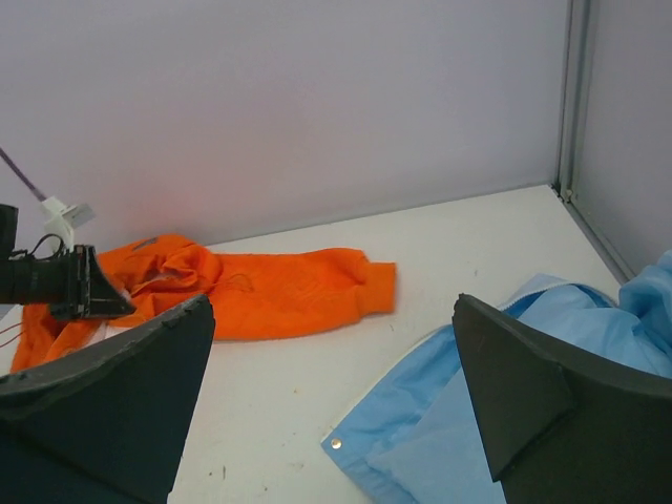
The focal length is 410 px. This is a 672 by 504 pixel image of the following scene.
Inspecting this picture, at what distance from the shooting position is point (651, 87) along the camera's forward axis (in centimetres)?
45.1

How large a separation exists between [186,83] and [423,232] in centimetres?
46.7

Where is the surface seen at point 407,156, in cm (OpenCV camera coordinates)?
(12.5, -17.5, 72.8)

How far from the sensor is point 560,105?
660 mm

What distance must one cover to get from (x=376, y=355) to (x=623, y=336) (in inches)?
10.62

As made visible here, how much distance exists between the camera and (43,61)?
66.0 cm

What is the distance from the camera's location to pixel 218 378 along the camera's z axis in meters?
0.56

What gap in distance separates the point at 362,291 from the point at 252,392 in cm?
20.4

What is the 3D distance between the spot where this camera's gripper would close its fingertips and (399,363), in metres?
0.32

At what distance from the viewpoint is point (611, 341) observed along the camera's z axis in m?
0.34

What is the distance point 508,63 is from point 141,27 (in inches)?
22.42

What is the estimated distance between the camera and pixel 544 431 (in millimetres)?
85

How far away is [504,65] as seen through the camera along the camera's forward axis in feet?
2.06

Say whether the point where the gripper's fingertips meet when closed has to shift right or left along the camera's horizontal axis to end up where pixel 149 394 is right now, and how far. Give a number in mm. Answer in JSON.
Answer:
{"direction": "left", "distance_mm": 44}

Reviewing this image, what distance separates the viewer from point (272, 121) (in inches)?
27.62

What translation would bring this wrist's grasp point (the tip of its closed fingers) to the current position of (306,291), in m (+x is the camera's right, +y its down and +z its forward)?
(-0.047, 0.039, 0.485)

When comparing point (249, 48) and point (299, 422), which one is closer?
point (299, 422)

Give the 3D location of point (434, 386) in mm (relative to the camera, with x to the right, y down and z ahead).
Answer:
(104, 143, 441)

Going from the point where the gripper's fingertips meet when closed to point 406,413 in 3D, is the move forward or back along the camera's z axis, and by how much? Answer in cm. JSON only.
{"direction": "forward", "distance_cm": 27.5}

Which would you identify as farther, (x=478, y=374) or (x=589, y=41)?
(x=589, y=41)

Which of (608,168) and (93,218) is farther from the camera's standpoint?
(93,218)

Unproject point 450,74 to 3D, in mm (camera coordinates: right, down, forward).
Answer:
(179, -285, 640)

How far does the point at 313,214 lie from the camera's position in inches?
32.03

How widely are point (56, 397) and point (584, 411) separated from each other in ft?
0.29

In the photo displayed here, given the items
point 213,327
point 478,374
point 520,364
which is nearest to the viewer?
point 520,364

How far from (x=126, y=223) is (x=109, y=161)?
5.50 inches

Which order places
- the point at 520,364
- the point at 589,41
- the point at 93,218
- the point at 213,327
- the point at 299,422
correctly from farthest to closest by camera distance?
the point at 93,218, the point at 589,41, the point at 299,422, the point at 213,327, the point at 520,364
